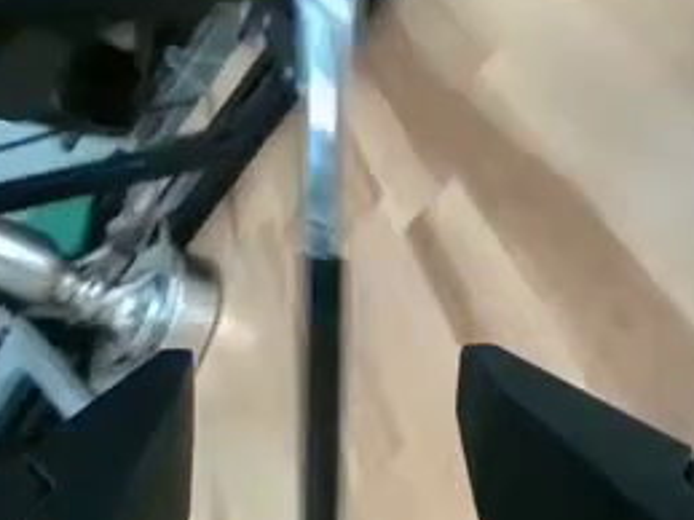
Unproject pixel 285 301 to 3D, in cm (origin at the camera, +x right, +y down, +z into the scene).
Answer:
(-4.1, 2.6, 55.8)

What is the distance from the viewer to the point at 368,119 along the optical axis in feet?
1.863

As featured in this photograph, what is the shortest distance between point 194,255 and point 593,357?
382mm

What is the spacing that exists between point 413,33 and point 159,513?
20.26 inches

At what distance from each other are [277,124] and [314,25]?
0.554 meters

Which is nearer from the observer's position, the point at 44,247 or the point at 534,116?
the point at 534,116

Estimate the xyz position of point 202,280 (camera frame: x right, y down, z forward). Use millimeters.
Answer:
(-107, 14, 632)

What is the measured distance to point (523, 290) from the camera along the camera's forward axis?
0.397m

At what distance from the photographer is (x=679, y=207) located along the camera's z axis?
349 mm

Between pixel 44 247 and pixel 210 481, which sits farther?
pixel 44 247

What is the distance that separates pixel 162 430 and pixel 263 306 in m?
0.499

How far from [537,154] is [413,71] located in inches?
5.79

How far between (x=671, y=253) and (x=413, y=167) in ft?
0.616

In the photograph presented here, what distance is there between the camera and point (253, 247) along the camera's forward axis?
24.53 inches

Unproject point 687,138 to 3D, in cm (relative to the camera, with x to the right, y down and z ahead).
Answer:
(13.4, -4.9, 35.9)

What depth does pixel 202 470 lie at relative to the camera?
0.556 m

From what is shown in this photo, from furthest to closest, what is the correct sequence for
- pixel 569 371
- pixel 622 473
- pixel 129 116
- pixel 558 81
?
pixel 558 81, pixel 569 371, pixel 129 116, pixel 622 473

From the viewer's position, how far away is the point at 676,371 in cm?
32.2

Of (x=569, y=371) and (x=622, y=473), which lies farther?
(x=569, y=371)

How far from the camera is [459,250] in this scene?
44.1 cm

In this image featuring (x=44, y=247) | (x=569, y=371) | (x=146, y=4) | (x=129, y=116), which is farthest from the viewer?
(x=44, y=247)

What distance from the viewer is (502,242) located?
0.421 metres

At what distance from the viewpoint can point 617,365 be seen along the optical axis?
342 mm
